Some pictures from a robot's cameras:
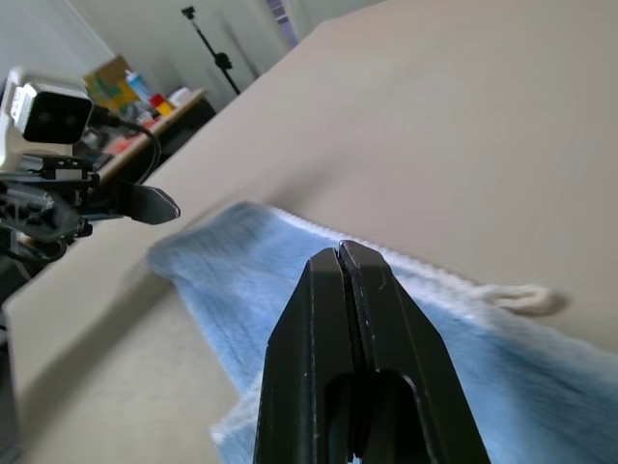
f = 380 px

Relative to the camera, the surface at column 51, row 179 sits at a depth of 0.26 m.
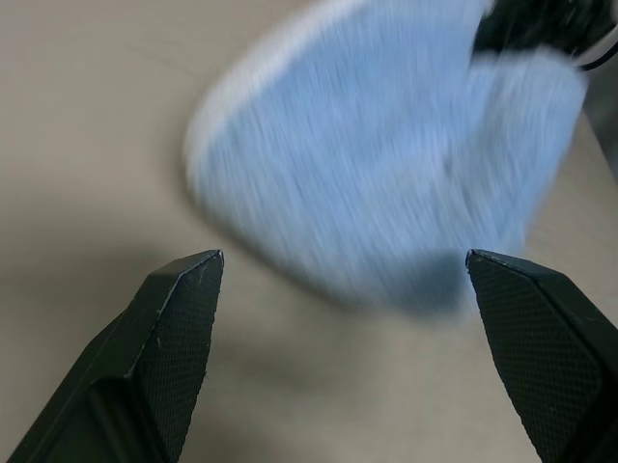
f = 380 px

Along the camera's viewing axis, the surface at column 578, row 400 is 0.06 m out.
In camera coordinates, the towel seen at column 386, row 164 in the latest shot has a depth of 0.13 m.
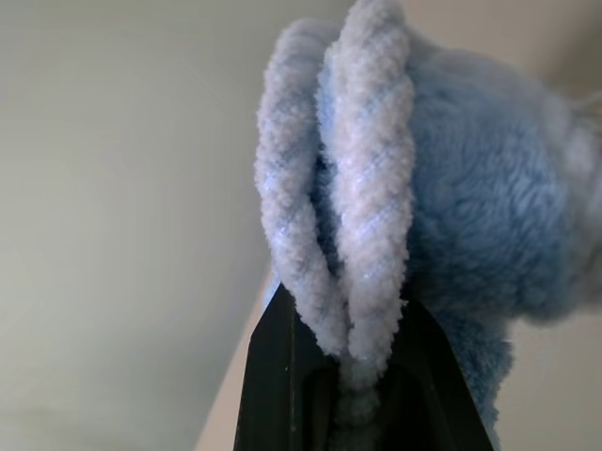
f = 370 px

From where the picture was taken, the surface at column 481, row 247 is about 0.07 m away.
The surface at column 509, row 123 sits 0.07 m from the camera.
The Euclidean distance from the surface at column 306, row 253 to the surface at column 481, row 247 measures 0.03 m.
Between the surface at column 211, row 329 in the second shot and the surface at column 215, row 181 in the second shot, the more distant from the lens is the surface at column 215, row 181 in the second shot.
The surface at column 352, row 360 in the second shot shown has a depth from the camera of 0.13 m.
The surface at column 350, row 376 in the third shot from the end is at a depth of 0.06 m.
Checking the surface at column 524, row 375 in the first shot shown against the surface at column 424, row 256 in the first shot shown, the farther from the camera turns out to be the surface at column 424, row 256 in the first shot shown.
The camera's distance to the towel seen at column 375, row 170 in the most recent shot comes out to 0.06 m.
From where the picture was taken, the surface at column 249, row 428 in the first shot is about 0.19 m away.
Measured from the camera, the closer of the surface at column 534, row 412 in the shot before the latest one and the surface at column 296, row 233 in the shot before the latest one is the surface at column 534, row 412 in the shot before the latest one.
